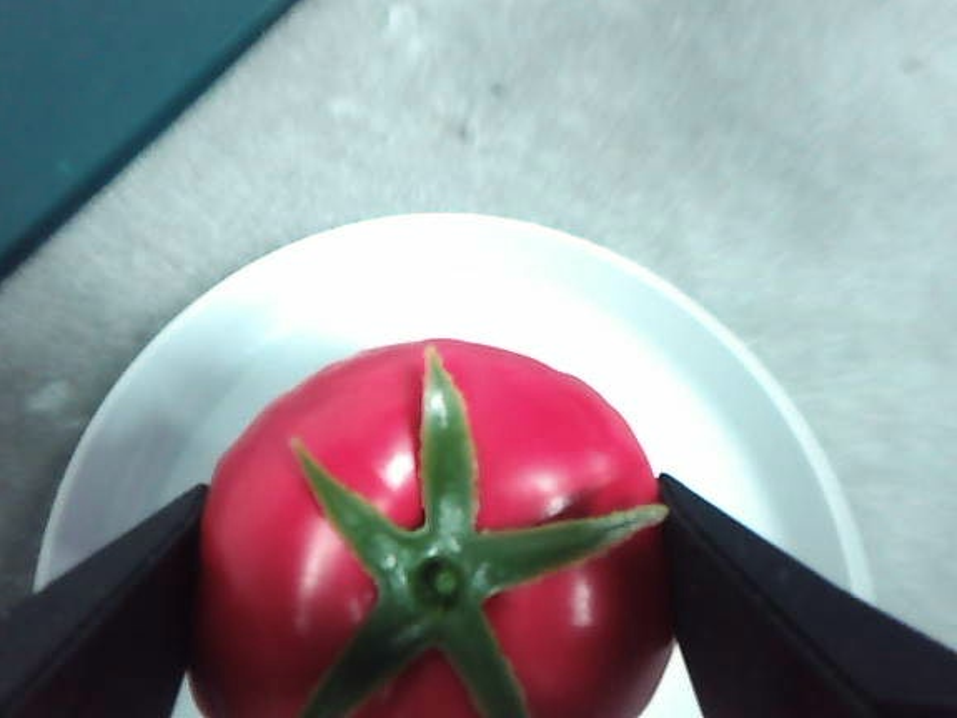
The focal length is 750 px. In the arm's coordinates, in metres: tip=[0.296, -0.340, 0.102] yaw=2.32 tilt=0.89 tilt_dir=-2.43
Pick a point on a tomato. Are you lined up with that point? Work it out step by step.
Tomato: pixel (393, 487)
Where the gripper would land, going straight down: (443, 500)
Offset right in the image ≈ -0.008 m
Offset up in the image ≈ -0.002 m
Image right, in the arm's axes = (cos(yaw), sin(yaw)) = (cos(2.32), sin(2.32)) = (-0.681, 0.732)
Image up, in the arm's axes = (-sin(yaw), cos(yaw)) = (-0.732, -0.681)
Move = offset right * image right + offset up * image up = -0.008 * (-0.681, 0.732) + (-0.002) * (-0.732, -0.681) = (0.007, -0.004) m
New position = tip + move = (0.296, -0.340) + (0.007, -0.004) = (0.303, -0.344) m
Distance to move = sqrt(0.007^2 + (-0.004)^2) = 0.008 m
Lined up (within 0.02 m)? 0.008 < 0.02, so yes
